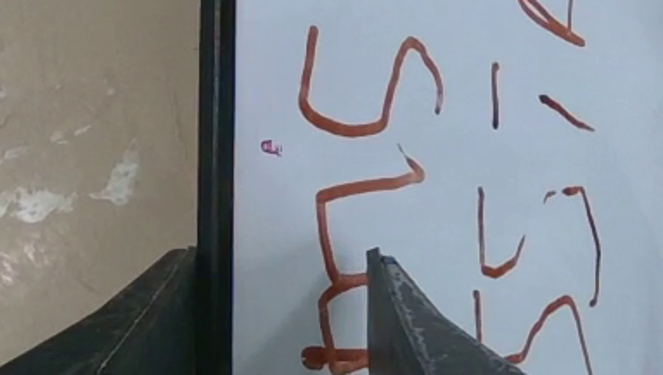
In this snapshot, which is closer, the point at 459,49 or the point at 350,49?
the point at 350,49

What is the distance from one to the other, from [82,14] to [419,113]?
19.2 cm

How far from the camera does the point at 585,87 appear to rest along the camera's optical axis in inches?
10.04

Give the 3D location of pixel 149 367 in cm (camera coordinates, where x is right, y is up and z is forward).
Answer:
(-2.4, -2.4, 9.9)

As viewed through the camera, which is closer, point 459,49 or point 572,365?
point 459,49

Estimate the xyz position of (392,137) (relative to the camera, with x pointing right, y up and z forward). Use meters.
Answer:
(0.015, 0.012, 0.181)

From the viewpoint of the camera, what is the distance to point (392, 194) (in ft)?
0.594

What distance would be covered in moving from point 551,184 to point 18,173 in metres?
0.215

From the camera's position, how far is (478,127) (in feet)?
0.684

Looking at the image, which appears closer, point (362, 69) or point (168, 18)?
point (362, 69)

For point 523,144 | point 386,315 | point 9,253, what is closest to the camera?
point 386,315

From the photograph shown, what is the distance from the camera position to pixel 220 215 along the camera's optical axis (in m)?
0.141

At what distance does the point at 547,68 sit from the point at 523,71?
0.015 metres

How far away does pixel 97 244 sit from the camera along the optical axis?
0.319m

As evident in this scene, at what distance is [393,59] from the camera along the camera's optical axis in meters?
0.181

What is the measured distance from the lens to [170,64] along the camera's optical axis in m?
0.325

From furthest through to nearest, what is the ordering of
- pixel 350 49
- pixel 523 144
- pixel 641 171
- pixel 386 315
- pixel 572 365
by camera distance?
pixel 641 171, pixel 572 365, pixel 523 144, pixel 350 49, pixel 386 315

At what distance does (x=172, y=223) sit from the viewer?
0.325 metres

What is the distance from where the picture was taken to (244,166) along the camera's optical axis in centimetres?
14.5

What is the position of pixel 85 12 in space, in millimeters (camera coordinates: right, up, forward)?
(-107, 76, 318)

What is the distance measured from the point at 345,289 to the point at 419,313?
0.197 feet

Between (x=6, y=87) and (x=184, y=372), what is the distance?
23.1cm

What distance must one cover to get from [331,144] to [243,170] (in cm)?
2.7
